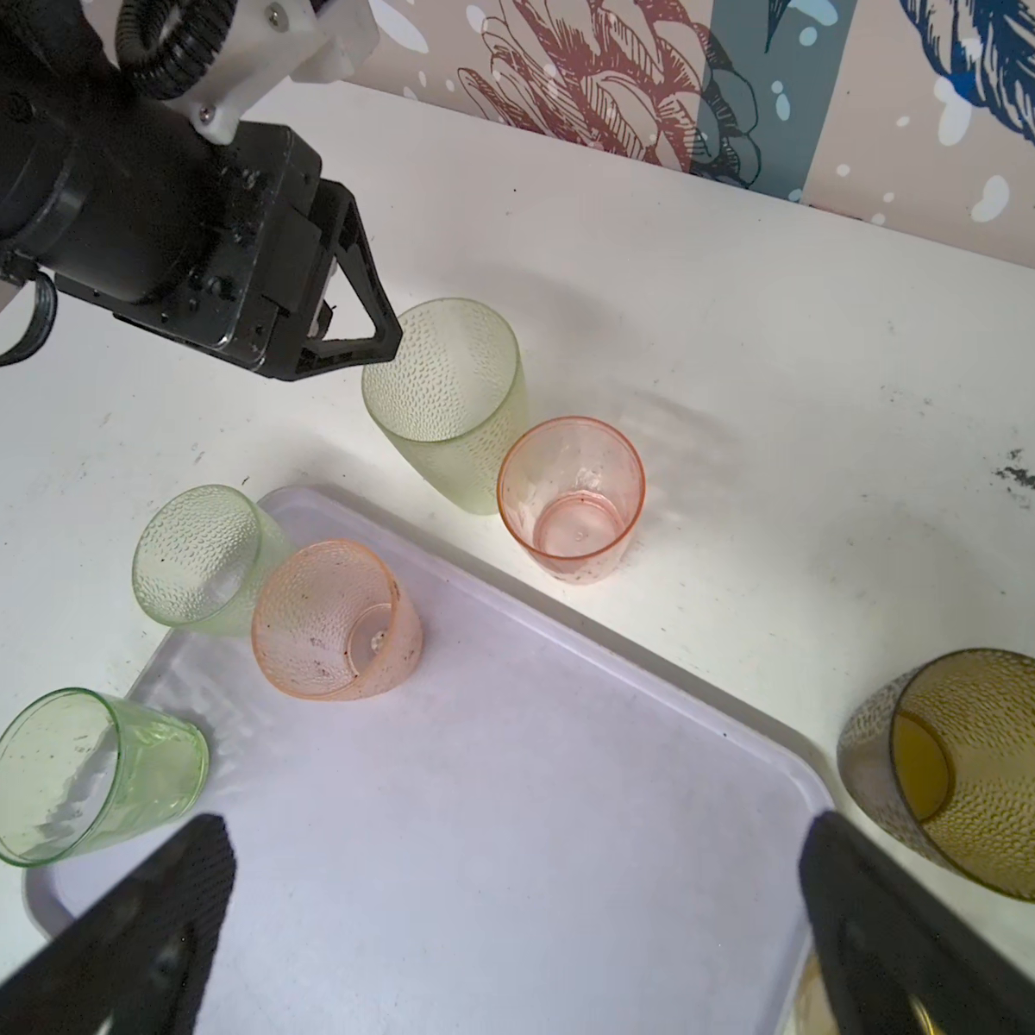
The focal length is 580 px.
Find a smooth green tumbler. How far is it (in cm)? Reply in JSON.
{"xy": [68, 778], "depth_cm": 32.2}
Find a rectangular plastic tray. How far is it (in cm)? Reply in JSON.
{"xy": [517, 838], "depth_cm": 30.4}
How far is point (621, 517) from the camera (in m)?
0.34
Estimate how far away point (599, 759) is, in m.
0.31
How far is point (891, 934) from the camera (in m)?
0.07
